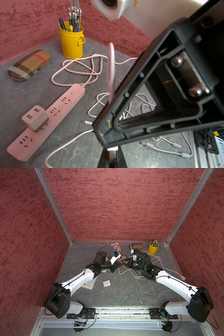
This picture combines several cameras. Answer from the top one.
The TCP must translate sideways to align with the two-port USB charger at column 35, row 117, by 165 mm to the left.
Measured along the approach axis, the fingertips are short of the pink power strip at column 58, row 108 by 188 mm.
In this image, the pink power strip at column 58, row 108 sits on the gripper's left.
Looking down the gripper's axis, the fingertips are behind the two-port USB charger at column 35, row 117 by 121 mm.
